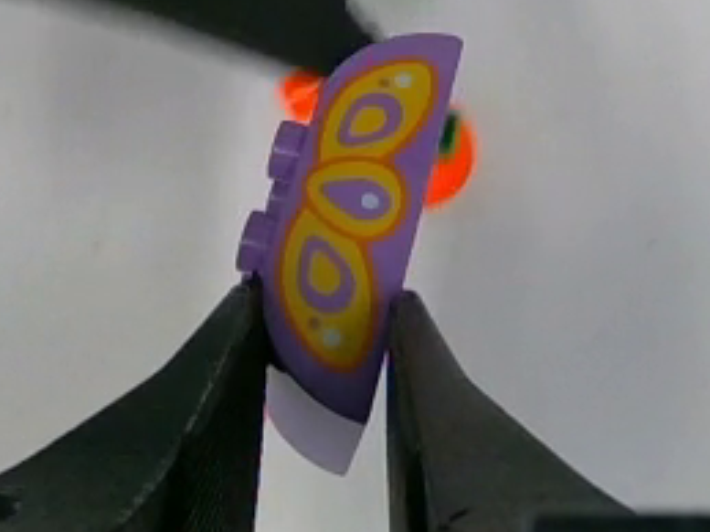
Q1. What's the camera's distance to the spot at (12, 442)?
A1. 0.383m

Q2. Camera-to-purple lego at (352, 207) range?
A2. 0.143m

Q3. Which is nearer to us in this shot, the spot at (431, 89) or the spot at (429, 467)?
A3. The spot at (429, 467)

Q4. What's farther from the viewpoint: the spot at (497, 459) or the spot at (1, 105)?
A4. The spot at (1, 105)

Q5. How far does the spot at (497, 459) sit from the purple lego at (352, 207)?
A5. 0.061m

